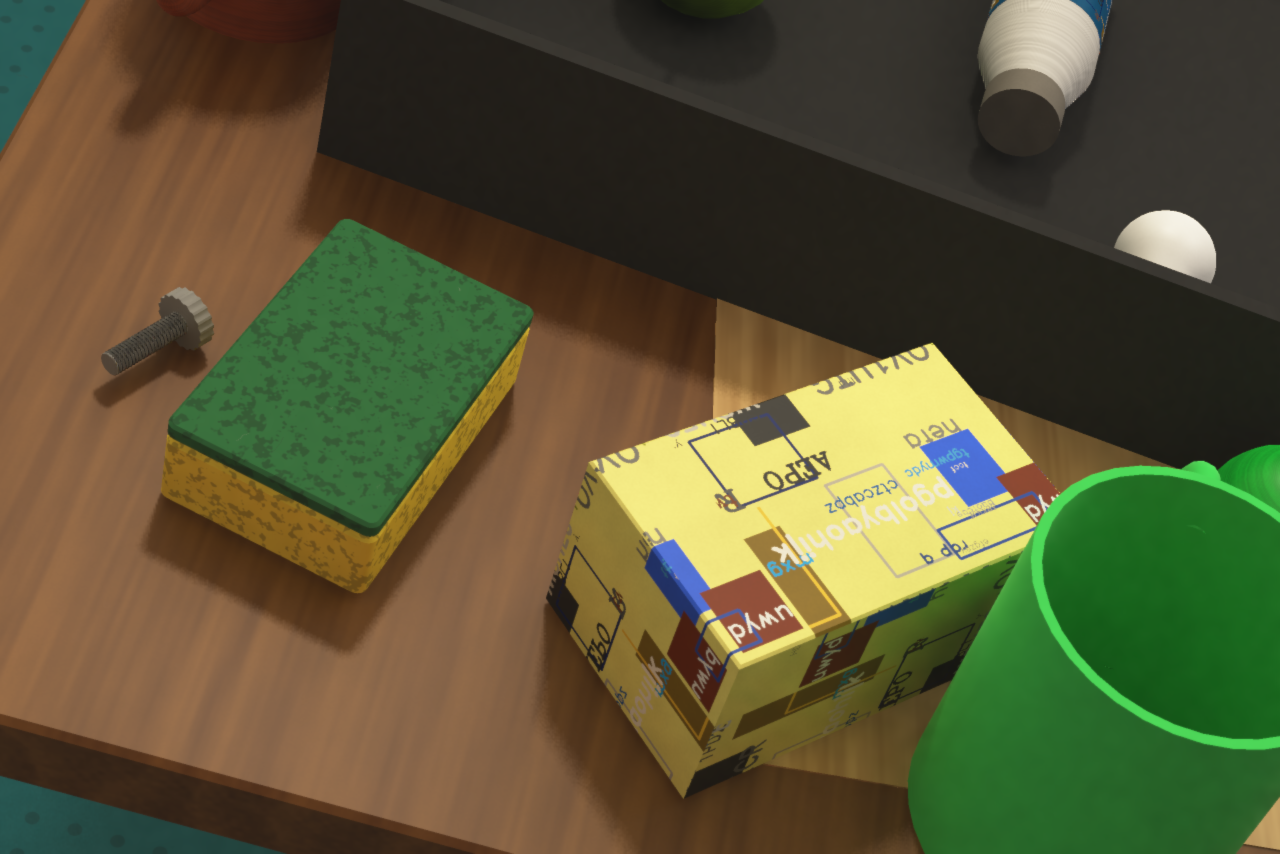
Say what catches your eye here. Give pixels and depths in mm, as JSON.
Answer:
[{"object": "bottle", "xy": [1036, 68], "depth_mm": 861}, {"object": "sponge", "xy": [345, 404], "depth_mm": 689}]

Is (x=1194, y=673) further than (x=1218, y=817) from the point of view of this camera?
Yes

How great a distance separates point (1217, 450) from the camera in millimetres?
785

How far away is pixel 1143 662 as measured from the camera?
695mm

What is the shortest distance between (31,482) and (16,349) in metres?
0.052

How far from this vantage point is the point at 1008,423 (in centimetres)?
79.2

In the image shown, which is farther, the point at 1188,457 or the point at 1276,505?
the point at 1188,457

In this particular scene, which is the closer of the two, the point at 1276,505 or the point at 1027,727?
the point at 1027,727

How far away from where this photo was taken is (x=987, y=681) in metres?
0.629

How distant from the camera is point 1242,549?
65.0cm

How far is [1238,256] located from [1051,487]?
228 mm

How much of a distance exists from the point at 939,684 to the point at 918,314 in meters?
0.134

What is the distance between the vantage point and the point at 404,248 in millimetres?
736

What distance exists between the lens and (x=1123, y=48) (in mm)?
943

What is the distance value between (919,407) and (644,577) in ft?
0.346

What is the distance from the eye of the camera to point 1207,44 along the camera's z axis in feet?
3.140

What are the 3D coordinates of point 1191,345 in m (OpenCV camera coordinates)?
(0.177, -0.026, 0.757)

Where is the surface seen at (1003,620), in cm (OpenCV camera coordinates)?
(9.6, 5.1, 62.2)
